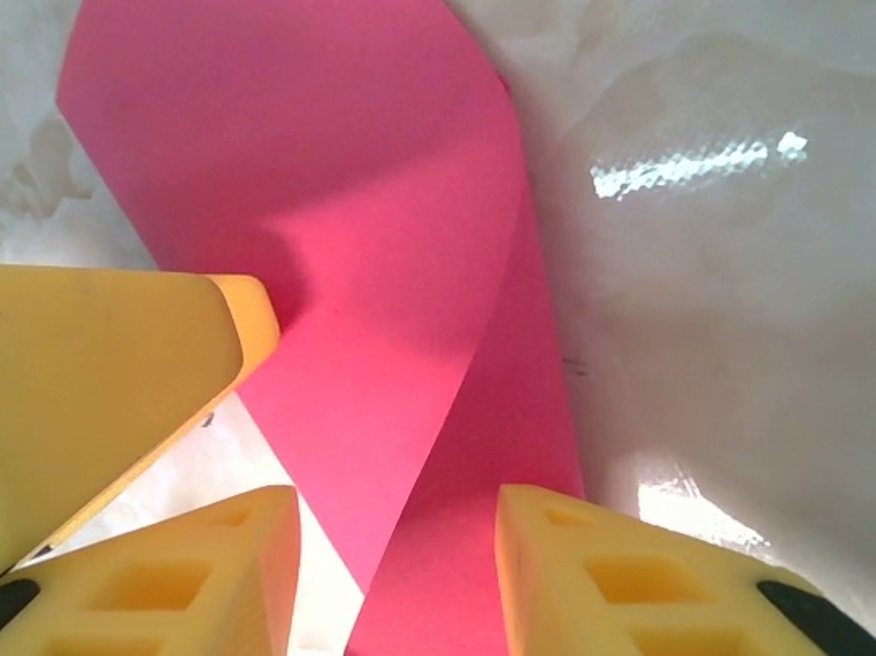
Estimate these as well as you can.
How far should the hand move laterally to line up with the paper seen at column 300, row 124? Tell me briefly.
Close to 19 mm left.
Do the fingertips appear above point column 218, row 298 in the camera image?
No.
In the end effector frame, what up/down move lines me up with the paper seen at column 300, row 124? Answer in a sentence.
Go 45 mm up.
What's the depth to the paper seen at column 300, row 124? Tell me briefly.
Depth: 125 mm.
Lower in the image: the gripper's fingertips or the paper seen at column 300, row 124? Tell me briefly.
The gripper's fingertips are lower in the image.
